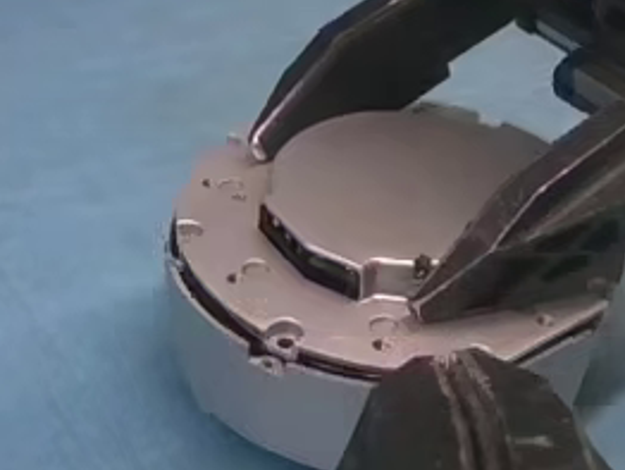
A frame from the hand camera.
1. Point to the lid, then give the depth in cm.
(392, 189), 18.6cm
